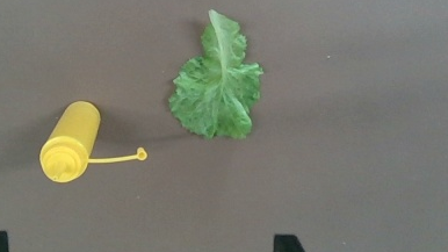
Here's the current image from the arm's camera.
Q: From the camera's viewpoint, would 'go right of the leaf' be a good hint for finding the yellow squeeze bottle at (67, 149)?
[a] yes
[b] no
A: b
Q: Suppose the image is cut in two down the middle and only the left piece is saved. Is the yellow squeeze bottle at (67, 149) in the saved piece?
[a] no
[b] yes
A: b
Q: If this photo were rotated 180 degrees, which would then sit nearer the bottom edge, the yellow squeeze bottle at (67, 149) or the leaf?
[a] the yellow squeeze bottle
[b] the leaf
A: b
